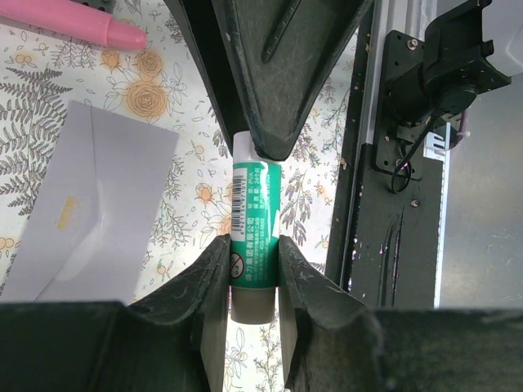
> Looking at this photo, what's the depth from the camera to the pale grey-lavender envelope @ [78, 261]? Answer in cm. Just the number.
33.2
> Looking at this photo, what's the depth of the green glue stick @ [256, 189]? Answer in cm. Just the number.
13.3
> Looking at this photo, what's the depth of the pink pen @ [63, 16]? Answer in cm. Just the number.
33.5
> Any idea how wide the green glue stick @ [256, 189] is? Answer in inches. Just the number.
0.7
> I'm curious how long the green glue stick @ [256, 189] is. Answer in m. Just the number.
0.064
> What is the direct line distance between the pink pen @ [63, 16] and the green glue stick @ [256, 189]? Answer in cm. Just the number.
32.5
